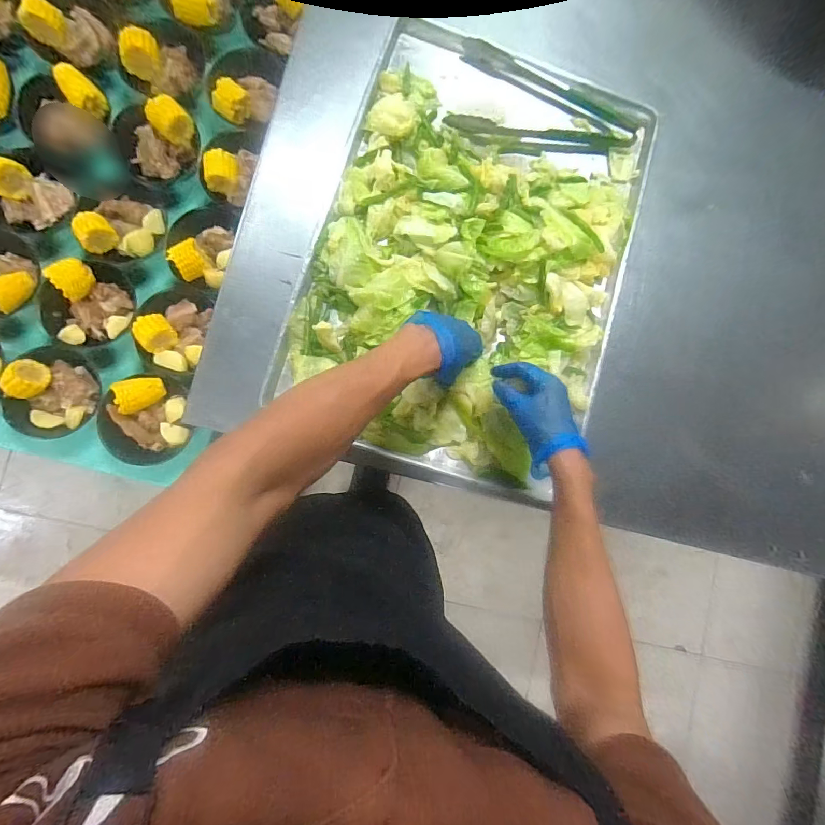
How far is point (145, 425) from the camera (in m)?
0.615
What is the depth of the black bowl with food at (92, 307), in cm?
65.7
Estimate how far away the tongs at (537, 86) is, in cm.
64.8
